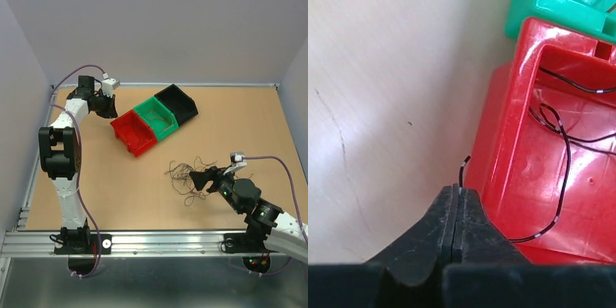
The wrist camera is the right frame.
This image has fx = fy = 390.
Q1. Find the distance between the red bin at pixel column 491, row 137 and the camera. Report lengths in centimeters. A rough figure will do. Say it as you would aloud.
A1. seventeen centimetres

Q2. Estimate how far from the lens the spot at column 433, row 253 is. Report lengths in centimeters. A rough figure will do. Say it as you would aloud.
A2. eight centimetres

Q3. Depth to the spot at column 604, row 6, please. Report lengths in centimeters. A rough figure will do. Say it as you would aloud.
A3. twenty-three centimetres

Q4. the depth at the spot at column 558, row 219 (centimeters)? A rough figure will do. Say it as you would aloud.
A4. twenty-four centimetres

